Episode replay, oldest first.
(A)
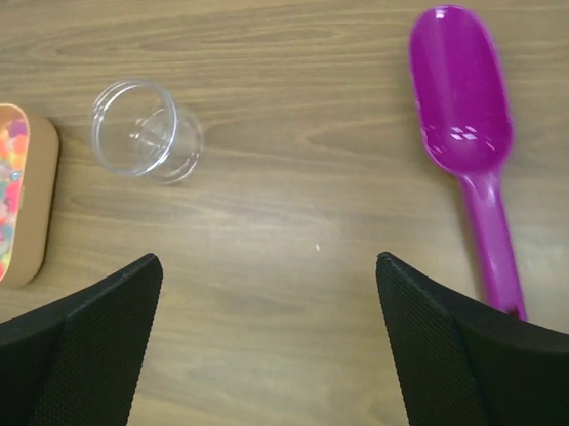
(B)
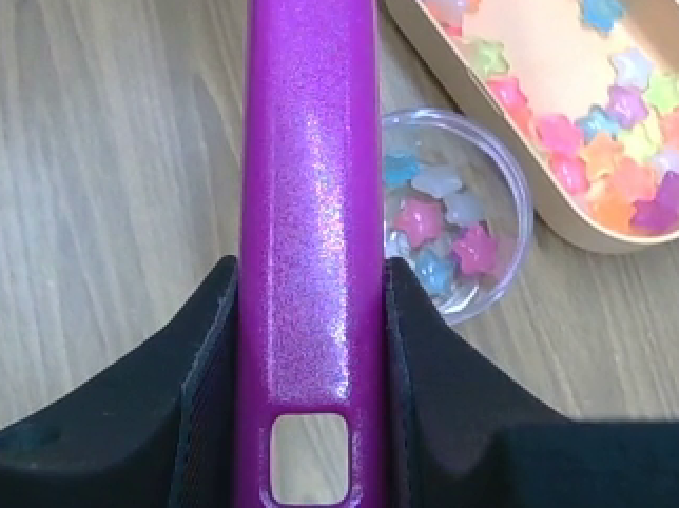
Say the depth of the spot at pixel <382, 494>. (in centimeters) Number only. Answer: 11.7
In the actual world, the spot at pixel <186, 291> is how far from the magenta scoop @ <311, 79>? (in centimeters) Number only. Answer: 23.8
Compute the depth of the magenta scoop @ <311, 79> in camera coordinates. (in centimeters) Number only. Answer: 13.5
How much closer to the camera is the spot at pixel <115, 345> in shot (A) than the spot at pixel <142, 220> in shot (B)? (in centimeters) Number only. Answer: 25.3
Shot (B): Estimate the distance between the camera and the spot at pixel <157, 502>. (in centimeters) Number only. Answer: 7.2
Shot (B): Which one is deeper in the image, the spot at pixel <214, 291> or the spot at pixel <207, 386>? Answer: spot at pixel <214, 291>
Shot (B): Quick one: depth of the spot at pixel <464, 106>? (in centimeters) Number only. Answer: 36.9
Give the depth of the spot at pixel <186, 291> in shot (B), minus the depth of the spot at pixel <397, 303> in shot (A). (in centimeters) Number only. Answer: 23.4
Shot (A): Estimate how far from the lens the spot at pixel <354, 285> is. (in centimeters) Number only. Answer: 32.5
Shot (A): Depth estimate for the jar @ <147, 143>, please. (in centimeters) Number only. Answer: 40.0
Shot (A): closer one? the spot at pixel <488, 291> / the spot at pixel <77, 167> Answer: spot at pixel <488, 291>
